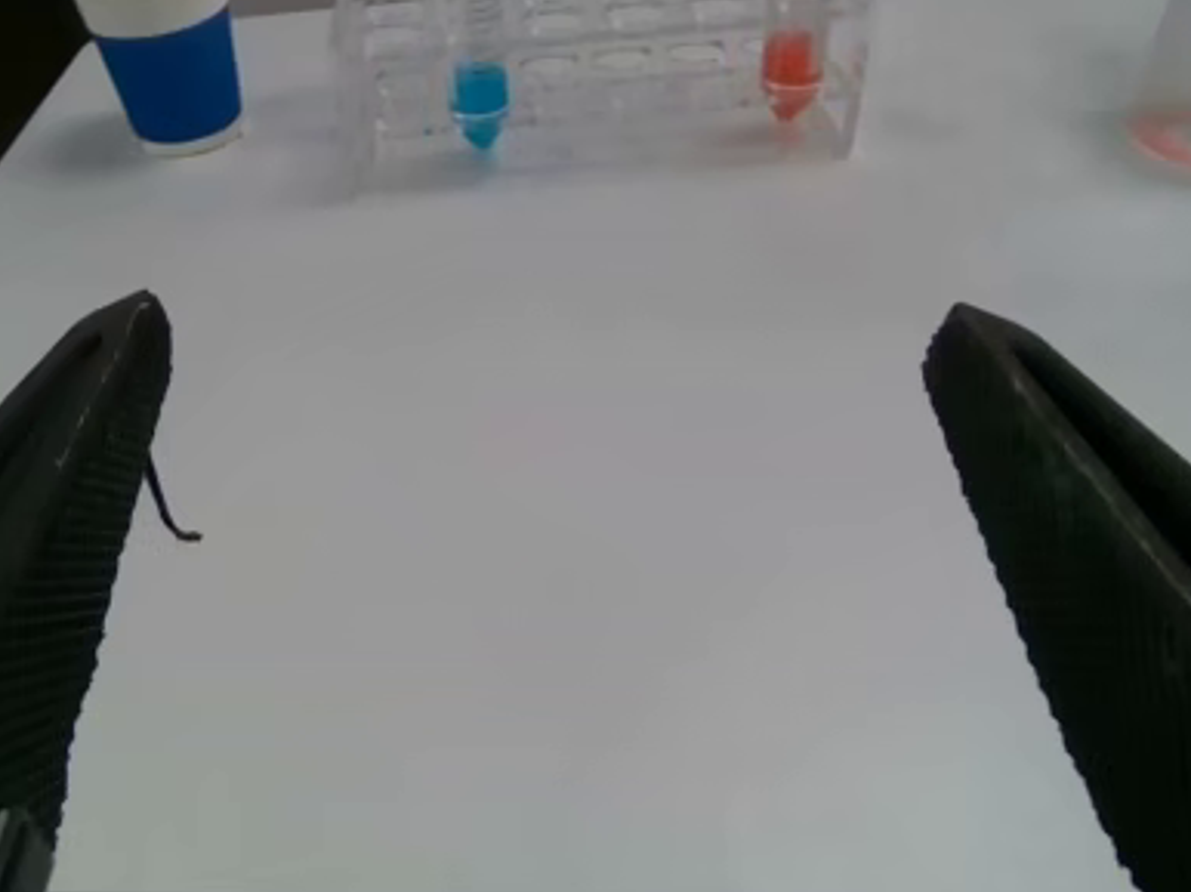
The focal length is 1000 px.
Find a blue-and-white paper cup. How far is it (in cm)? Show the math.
Position in the image: (152, 1)
Opposite edges: (104, 54), (230, 40)
Size in the image = sqrt((230 - 104)**2 + (54 - 40)**2) = 127 px
Real size ~ 6.1 cm
Depth = focal length * real size / size in the image = 1000 * 6.1 / 127 = 48.0 cm
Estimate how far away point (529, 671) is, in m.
0.28
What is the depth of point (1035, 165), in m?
0.45
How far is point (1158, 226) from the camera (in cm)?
40.3
